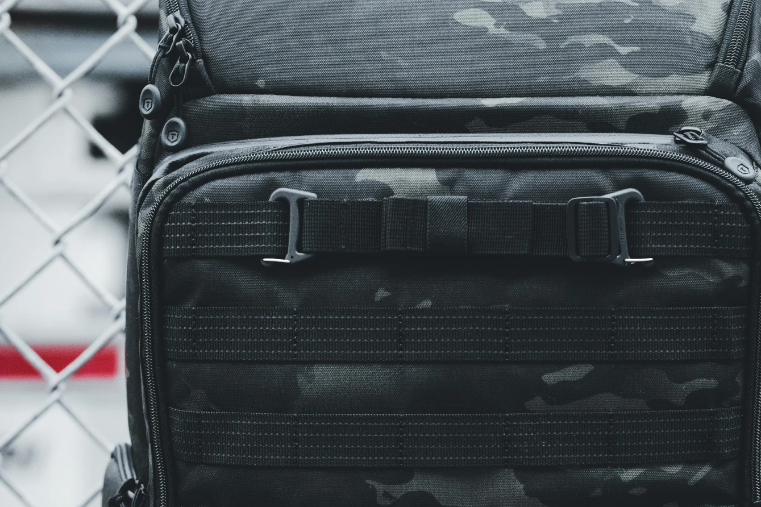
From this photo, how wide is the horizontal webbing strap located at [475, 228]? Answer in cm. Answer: 3.0 centimeters
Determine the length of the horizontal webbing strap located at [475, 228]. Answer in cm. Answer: 26.6 centimeters
